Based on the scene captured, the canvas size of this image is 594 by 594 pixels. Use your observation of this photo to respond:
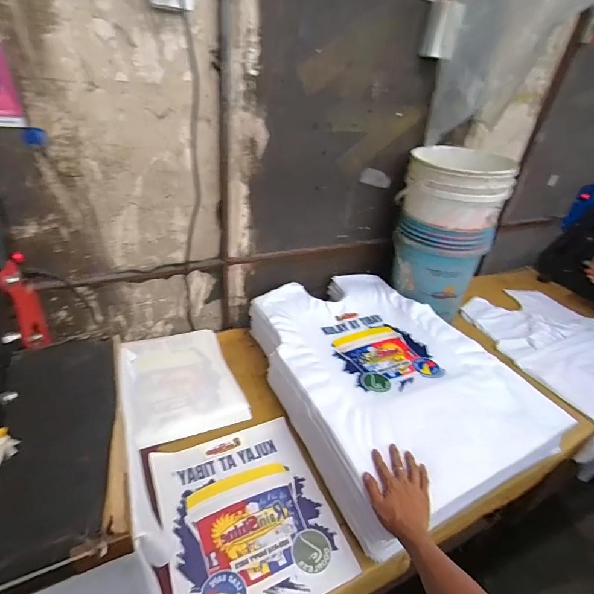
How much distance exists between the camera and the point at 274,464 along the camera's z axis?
809mm

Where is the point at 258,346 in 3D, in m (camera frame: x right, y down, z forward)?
(-0.122, 0.154, 1.129)

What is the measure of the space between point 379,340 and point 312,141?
62.8cm

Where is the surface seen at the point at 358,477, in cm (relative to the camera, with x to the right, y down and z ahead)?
(11.5, 33.8, 67.6)

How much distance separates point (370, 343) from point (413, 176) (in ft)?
1.781

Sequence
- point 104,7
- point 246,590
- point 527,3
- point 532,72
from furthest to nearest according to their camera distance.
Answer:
point 532,72 → point 527,3 → point 104,7 → point 246,590

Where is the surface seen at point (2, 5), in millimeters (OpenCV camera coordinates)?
(-510, -505, 623)

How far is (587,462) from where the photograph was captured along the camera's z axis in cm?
104.5

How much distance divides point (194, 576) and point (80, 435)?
0.322 metres

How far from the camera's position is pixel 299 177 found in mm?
1123

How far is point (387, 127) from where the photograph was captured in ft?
3.608

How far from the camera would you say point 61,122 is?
74.1 centimetres

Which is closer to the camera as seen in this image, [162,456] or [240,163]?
[162,456]

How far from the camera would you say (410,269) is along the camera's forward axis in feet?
3.863

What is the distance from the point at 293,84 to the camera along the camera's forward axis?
3.176 feet

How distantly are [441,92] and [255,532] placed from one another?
1.256 metres

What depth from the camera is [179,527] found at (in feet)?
2.216

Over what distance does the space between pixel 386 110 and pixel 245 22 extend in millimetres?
469

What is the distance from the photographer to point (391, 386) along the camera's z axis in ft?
2.907

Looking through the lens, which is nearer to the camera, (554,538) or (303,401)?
(303,401)

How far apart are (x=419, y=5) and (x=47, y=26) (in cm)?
89.9

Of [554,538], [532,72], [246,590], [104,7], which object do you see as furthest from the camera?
[554,538]

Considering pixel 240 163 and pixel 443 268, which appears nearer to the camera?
pixel 240 163
